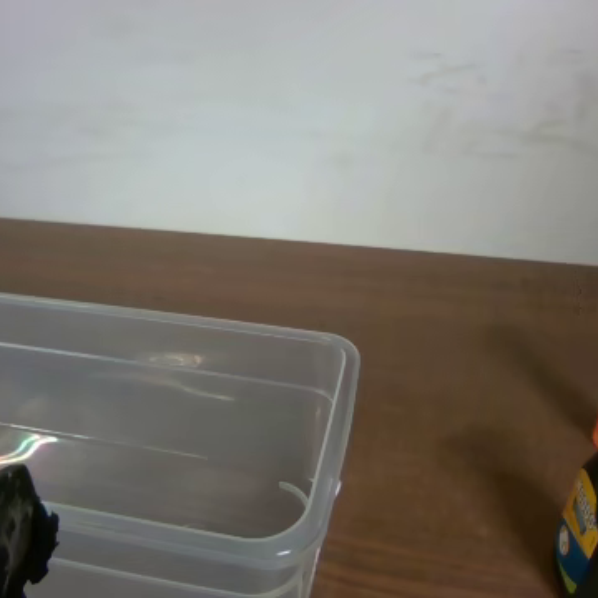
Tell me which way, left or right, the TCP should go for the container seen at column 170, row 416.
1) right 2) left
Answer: 2)
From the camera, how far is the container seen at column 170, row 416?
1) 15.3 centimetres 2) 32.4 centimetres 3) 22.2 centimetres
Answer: 2)
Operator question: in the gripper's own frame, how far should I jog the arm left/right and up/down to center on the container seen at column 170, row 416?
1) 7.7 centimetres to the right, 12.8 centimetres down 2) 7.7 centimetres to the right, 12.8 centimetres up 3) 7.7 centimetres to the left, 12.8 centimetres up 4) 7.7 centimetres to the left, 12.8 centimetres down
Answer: 4)
